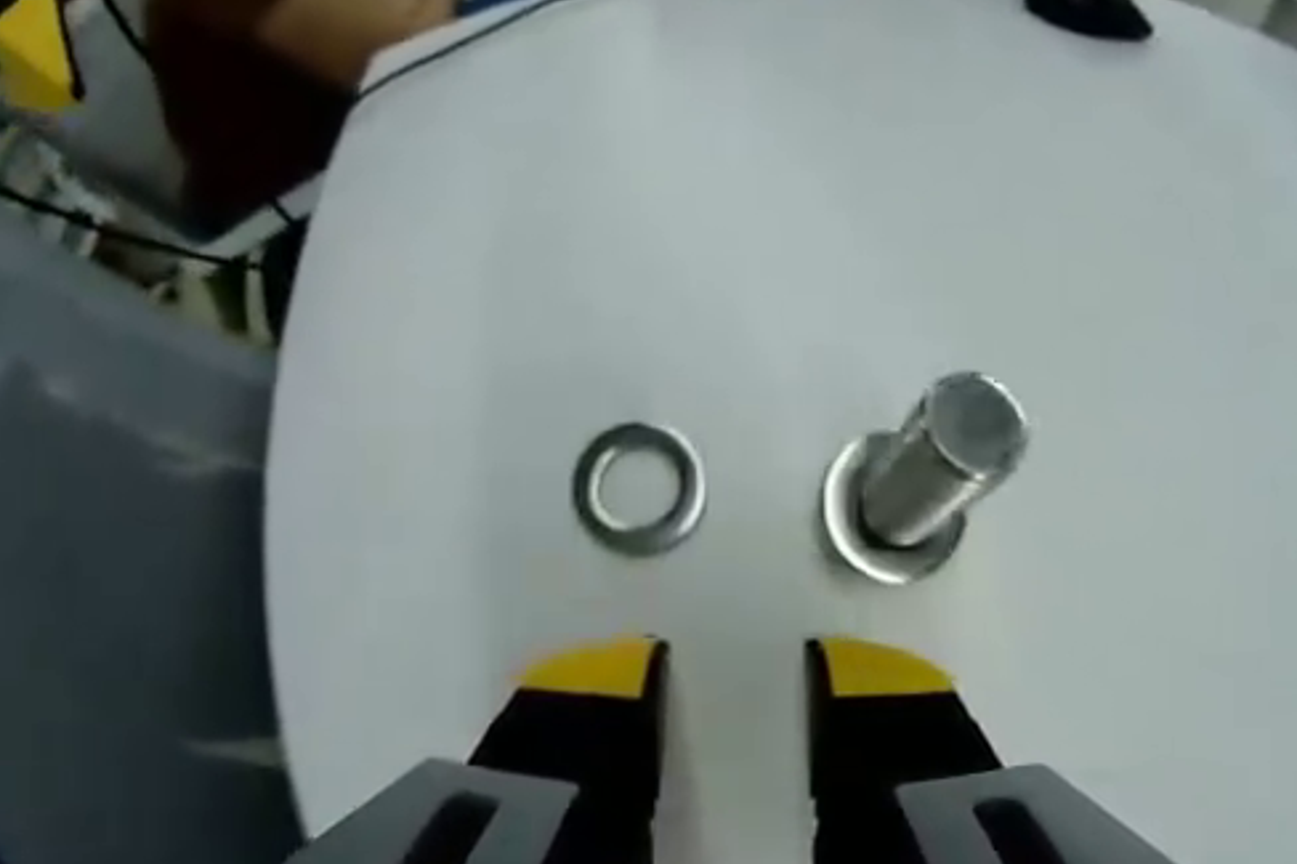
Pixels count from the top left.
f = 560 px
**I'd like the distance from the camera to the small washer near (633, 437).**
15.3 cm

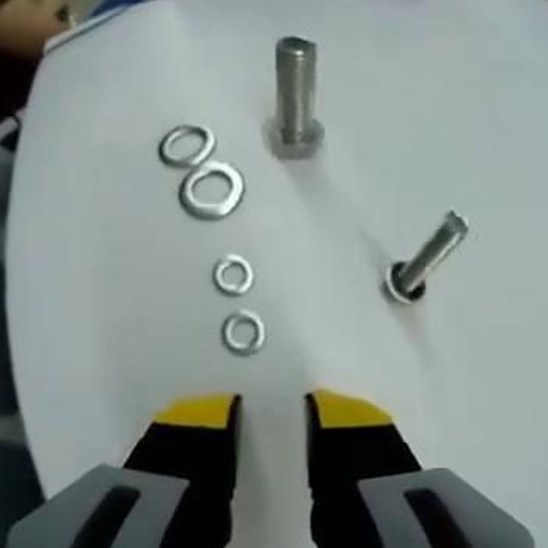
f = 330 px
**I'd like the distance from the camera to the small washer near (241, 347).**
13.9 cm

